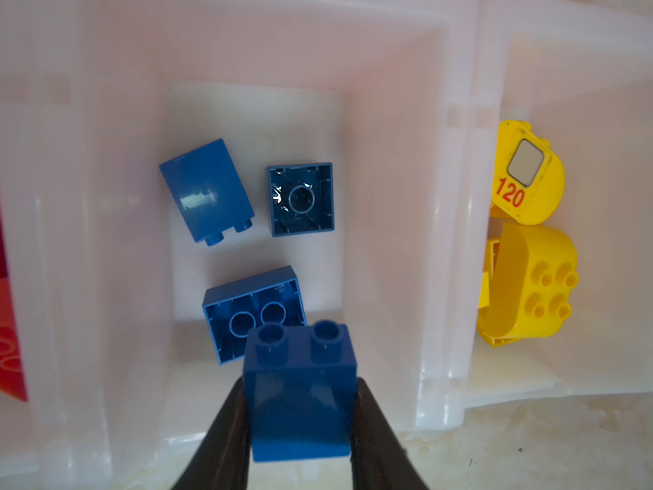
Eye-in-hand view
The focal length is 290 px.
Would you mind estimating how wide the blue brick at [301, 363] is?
Roughly 3.1 cm.
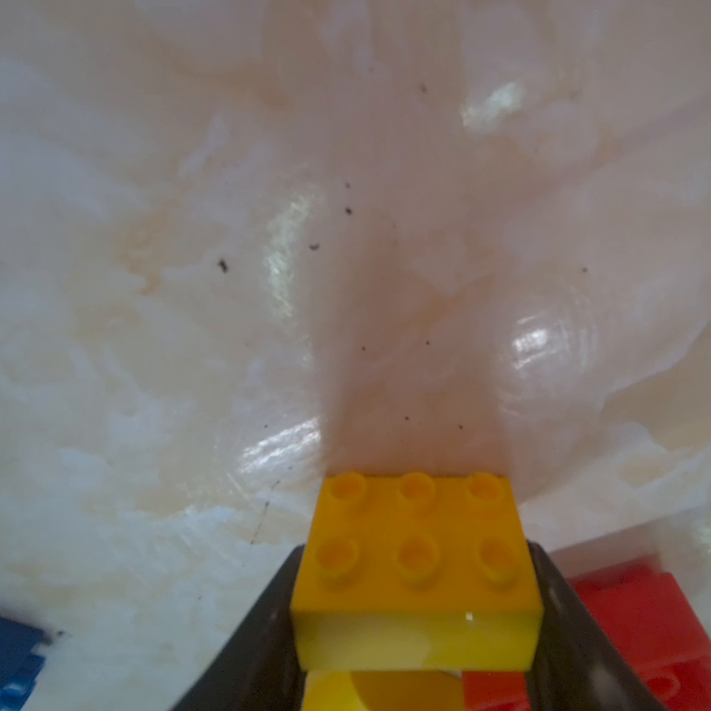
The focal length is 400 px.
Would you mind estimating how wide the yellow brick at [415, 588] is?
Roughly 4.6 cm.
